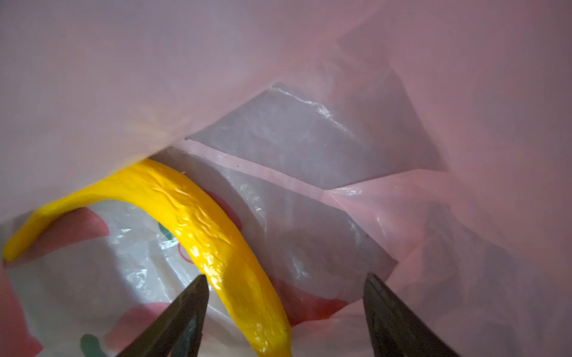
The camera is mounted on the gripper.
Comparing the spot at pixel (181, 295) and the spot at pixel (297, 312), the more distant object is the spot at pixel (297, 312).
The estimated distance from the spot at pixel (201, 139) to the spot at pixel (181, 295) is 101 mm.
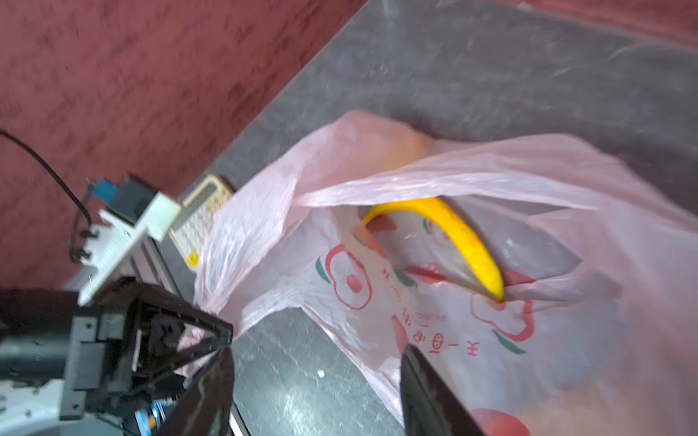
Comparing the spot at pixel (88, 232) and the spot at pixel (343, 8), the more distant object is the spot at pixel (343, 8).
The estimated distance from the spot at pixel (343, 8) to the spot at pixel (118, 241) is 666 mm.
